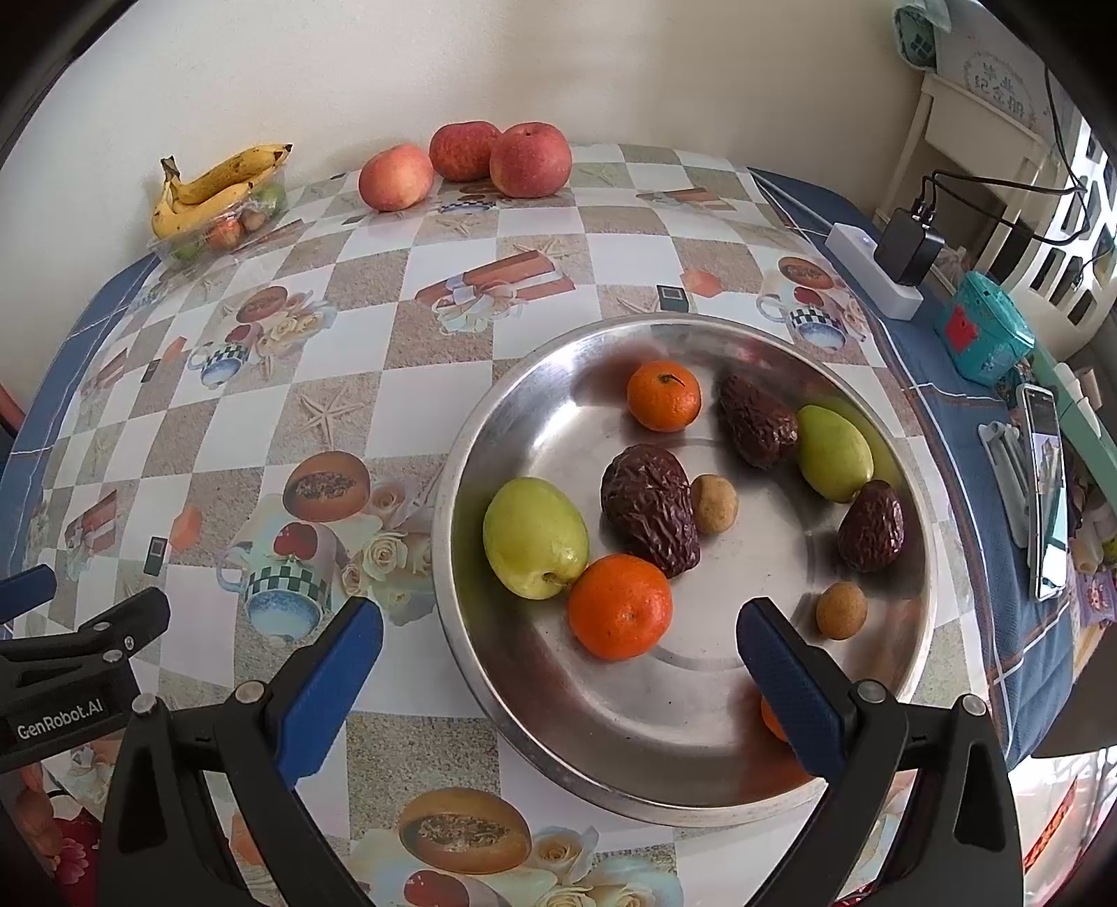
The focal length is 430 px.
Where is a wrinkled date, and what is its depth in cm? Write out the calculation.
Position in the image: (646, 489)
Edges: (606, 518), (692, 504)
Span in the image = √((692 - 606)² + (518 - 504)²) = 87 px
True span ≈ 3.5 cm
Depth = focal length · true span / span in the image = 430 · 3.5 / 87 = 17.3 cm
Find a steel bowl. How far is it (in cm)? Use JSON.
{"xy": [661, 735], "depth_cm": 14.7}
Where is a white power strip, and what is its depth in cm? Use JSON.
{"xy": [851, 243], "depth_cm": 29.6}
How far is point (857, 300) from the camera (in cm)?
26.8
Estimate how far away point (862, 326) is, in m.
0.26
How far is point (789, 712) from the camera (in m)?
0.07
